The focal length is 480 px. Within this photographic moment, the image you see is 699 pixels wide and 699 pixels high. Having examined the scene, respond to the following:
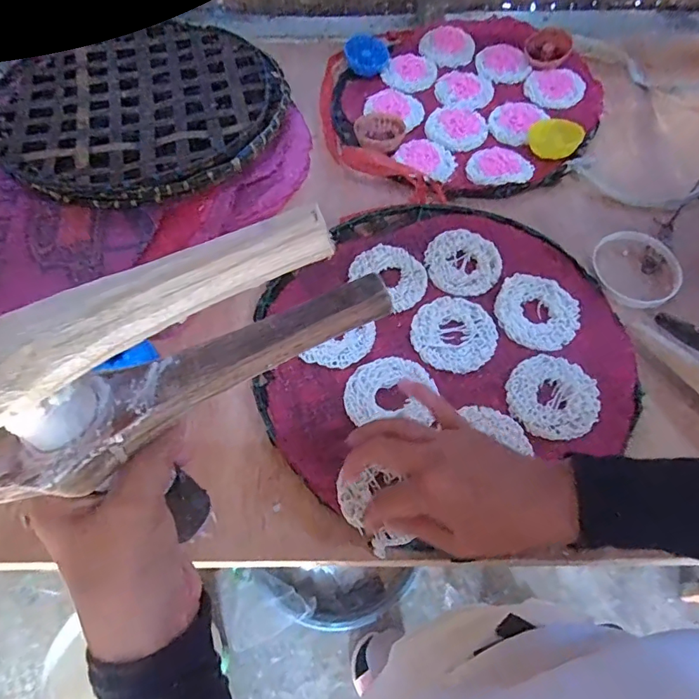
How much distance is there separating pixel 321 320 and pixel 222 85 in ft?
1.727

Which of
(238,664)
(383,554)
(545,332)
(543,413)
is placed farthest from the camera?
(238,664)

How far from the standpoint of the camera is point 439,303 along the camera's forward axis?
470 millimetres

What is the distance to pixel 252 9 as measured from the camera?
86.8 centimetres

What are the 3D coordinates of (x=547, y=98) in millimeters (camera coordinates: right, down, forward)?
(265, -335, 644)

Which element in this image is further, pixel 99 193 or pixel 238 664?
pixel 238 664

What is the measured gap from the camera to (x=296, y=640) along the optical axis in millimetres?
1100

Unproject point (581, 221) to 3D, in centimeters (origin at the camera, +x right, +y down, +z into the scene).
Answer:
(26.6, -14.6, 55.2)

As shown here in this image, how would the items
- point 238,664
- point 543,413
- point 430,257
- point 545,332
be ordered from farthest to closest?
1. point 238,664
2. point 430,257
3. point 545,332
4. point 543,413

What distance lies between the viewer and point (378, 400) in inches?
16.67

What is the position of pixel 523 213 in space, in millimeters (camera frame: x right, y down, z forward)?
(198, -155, 549)

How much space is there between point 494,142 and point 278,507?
1.641ft

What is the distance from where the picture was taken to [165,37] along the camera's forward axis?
652 mm

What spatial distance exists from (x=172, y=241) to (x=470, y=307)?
315 mm

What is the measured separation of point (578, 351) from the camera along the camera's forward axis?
449 mm

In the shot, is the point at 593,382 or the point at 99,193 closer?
the point at 593,382

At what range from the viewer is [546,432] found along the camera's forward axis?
15.96 inches

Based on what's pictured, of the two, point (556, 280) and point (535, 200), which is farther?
point (535, 200)

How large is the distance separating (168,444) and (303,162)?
0.452 metres

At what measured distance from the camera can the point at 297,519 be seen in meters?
0.383

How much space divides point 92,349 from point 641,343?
455 millimetres

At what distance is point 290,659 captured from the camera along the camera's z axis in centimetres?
108.4

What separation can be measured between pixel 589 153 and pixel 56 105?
649mm
